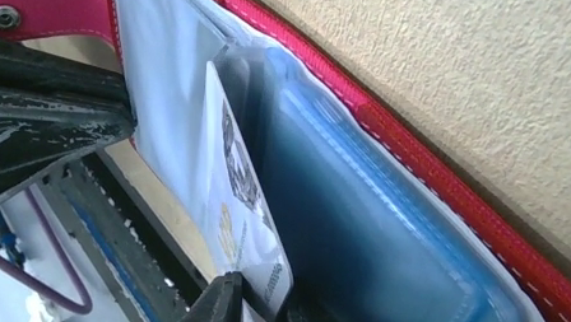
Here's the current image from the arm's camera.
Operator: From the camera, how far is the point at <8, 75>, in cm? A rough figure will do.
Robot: 17 cm
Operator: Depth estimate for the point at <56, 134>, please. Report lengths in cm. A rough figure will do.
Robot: 19 cm
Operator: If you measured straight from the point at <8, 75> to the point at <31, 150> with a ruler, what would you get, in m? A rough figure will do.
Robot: 0.03 m
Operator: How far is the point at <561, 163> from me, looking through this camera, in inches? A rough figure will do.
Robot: 3 in
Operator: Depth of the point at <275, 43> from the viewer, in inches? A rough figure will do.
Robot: 5 in
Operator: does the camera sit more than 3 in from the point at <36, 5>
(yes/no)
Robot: yes
